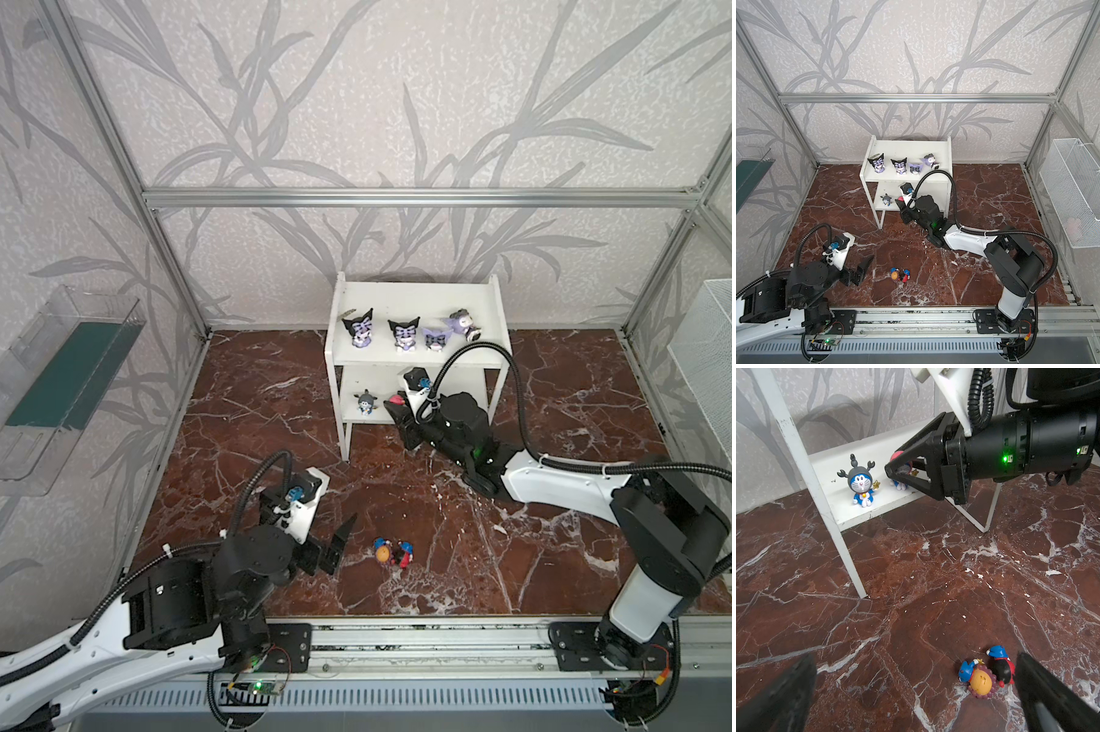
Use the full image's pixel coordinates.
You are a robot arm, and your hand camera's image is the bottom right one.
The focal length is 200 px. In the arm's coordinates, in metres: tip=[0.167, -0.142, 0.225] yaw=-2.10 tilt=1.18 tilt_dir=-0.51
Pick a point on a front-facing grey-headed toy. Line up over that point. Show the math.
Front-facing grey-headed toy: pixel (860, 482)
Spot straight below the gripper: (920, 713)
Gap right in the image: about -0.062 m
Gap up in the image: about 0.190 m
Image right, in the arm's axes = (cos(yaw), sin(yaw)) = (cos(-2.10), sin(-2.10)) = (-0.505, -0.863)
Image up, in the arm's axes = (-sin(yaw), cos(yaw)) = (0.863, -0.505)
Move = gap right * image right + gap up * image up = -0.062 * (-0.505, -0.863) + 0.190 * (0.863, -0.505) = (0.195, -0.042) m
Target = tip + move = (0.167, -0.142) + (0.195, -0.042) = (0.362, -0.184) m
Length of the move = sqrt(0.195^2 + (-0.042)^2) = 0.199 m
Lined up to begin with (within 0.02 m)? 0.199 >= 0.02, so no
